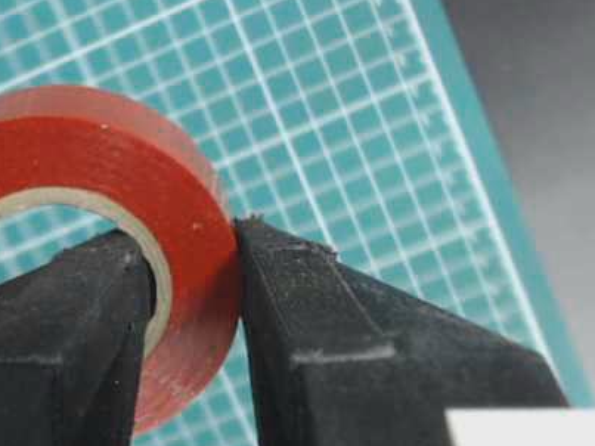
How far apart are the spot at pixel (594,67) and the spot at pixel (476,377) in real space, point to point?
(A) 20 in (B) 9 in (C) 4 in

(B) 9 in

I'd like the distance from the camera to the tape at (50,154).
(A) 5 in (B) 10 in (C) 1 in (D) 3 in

(A) 5 in

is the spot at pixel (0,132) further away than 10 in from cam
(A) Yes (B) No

(B) No

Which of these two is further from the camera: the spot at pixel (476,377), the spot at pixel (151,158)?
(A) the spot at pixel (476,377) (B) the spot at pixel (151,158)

(B) the spot at pixel (151,158)

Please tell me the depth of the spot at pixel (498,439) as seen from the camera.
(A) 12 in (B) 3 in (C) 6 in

(B) 3 in

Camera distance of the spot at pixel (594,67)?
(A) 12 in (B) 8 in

(A) 12 in

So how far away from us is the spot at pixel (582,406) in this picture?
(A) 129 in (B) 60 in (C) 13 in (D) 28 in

(C) 13 in

